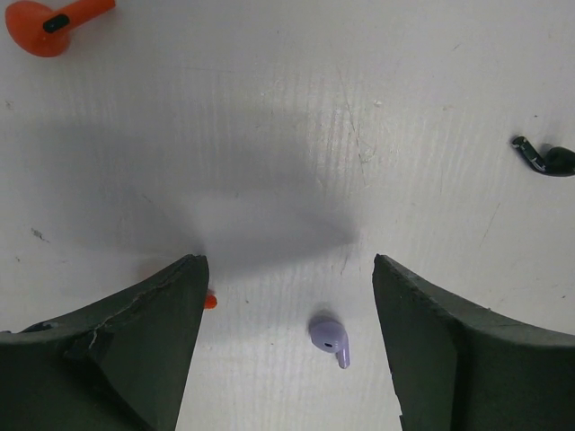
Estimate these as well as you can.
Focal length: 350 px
| fingertip-to-small red earbud near (40, 29) distance | 11.5 cm |
